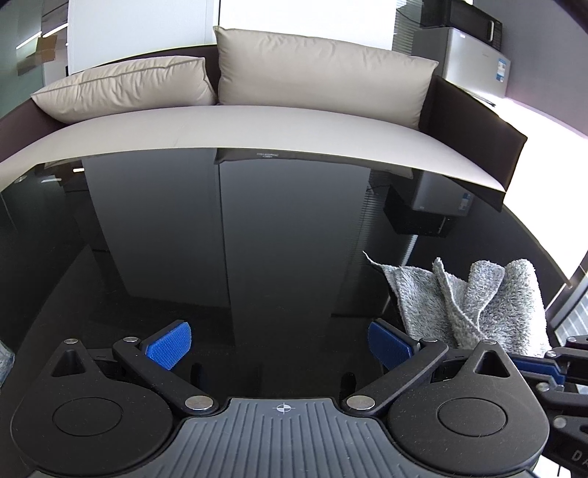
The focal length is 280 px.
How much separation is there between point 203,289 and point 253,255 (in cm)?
5.7

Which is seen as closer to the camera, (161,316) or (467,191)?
(161,316)

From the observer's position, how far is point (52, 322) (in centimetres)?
17.1

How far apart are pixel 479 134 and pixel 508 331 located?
3.282ft

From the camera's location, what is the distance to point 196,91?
0.95 m

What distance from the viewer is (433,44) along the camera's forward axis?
1029 millimetres

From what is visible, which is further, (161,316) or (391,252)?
(391,252)

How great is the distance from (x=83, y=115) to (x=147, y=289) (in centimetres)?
130.6

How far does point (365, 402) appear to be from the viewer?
0.06 meters

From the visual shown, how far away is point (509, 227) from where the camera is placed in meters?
0.34

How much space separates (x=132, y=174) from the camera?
38.3 centimetres

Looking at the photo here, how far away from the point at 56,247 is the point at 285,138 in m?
0.58

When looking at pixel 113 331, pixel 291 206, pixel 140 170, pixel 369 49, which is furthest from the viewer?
pixel 369 49

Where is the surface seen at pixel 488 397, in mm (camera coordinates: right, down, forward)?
(55, 37, 50)

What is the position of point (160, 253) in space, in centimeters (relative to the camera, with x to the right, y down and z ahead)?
(-11.6, -0.3, 24.5)

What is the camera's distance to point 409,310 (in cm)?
19.4

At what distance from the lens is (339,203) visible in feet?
1.09

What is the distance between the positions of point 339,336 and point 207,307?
0.10 metres

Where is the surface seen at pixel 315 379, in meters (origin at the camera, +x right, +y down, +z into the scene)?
(0.021, 0.078, 0.163)

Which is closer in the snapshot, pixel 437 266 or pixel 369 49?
pixel 437 266

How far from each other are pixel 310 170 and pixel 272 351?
30.2cm

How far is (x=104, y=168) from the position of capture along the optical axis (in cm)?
41.0

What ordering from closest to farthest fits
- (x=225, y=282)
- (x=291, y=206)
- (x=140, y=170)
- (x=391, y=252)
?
(x=225, y=282) < (x=391, y=252) < (x=291, y=206) < (x=140, y=170)
